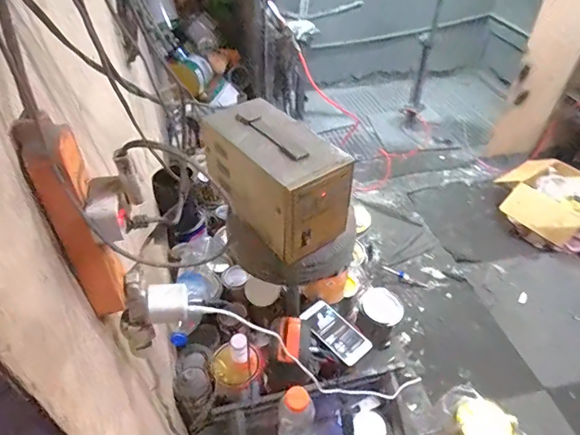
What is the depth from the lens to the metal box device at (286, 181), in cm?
72.4
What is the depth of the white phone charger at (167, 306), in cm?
49.0
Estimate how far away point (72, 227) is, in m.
0.363
